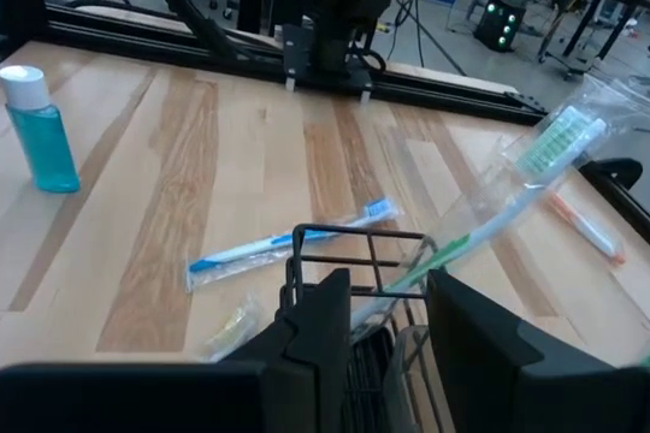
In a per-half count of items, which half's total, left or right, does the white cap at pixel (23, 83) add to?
left

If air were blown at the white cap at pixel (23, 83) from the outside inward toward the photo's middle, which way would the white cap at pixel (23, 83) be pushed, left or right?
right

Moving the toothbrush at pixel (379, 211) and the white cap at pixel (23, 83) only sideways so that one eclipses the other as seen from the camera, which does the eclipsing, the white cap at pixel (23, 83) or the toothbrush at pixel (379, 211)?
the white cap

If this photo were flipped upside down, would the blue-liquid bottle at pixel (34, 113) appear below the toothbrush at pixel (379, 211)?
yes

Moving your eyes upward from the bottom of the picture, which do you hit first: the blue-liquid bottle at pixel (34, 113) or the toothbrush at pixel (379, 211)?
the toothbrush

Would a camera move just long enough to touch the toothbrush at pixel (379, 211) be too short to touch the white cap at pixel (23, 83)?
no

